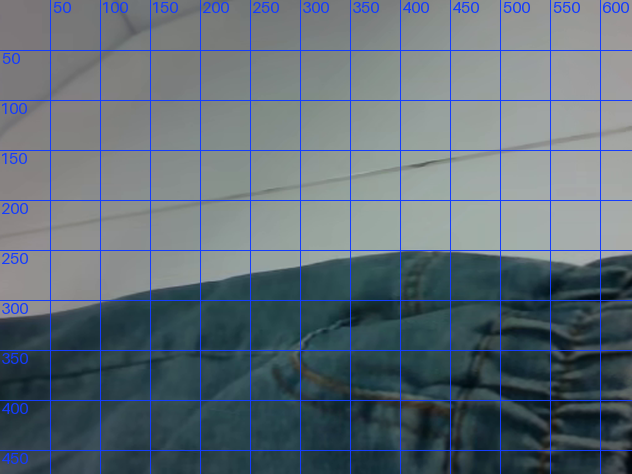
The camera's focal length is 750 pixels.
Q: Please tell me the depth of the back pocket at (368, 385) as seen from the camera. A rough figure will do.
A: Approx. 0.22 m
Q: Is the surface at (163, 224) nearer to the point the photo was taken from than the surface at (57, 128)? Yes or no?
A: Yes
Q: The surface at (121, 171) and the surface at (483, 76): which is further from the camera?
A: The surface at (121, 171)
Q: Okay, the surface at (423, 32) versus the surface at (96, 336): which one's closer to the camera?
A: The surface at (96, 336)
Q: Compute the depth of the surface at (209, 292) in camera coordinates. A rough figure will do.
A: Approx. 0.38 m
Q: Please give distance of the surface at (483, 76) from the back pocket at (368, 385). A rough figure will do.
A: Approx. 0.35 m
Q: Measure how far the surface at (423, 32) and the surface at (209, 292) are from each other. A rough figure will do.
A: Approx. 0.37 m
